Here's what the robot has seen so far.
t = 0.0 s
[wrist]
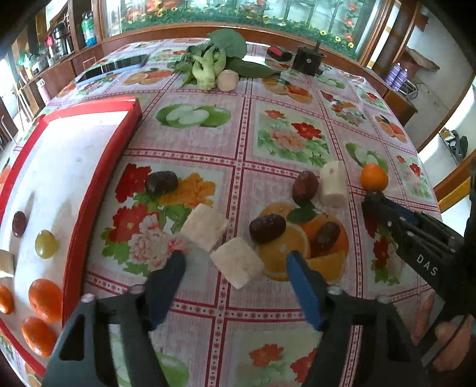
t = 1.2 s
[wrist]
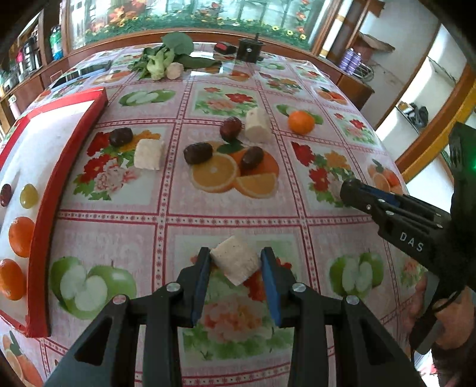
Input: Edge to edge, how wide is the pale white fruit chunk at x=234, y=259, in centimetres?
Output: My estimate is 2.2cm.
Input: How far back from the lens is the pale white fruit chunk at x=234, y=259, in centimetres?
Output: 10.4cm.
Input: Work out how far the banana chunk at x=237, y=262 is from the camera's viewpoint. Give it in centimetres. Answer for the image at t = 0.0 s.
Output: Its depth is about 10.2cm.
